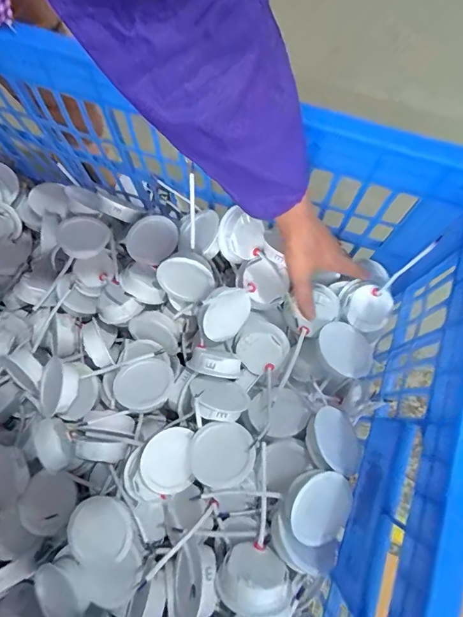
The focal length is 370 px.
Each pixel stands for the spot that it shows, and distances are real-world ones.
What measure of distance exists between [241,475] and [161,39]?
0.375 metres

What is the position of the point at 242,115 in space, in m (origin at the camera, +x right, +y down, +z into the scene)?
(0.008, -0.136, 0.263)

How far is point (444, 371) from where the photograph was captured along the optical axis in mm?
297

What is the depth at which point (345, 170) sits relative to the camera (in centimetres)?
36.4

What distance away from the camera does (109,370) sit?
0.482m

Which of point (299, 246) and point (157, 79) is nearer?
point (157, 79)

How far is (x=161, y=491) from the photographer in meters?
0.412

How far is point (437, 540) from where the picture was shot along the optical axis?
0.817 ft

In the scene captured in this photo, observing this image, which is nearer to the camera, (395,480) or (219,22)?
(219,22)

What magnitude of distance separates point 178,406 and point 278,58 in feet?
1.191

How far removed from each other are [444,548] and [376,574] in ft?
0.325

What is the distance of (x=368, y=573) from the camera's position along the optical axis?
1.059ft

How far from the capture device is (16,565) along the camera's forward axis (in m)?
0.441

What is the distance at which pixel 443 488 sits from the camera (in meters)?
0.260

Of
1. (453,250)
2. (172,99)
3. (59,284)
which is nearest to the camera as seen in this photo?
(172,99)

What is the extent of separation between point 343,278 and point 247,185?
22.5cm

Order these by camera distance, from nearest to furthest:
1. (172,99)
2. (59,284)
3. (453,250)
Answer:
(172,99)
(453,250)
(59,284)

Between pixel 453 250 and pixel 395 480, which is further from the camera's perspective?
pixel 453 250

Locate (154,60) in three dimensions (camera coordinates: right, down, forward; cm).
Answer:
(-4.7, -15.1, 22.6)

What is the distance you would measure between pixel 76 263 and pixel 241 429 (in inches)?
12.70

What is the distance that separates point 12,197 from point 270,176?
53.0 centimetres

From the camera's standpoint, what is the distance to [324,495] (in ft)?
1.206

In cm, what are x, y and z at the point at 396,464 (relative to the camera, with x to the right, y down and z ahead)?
(15.2, 14.4, 34.3)
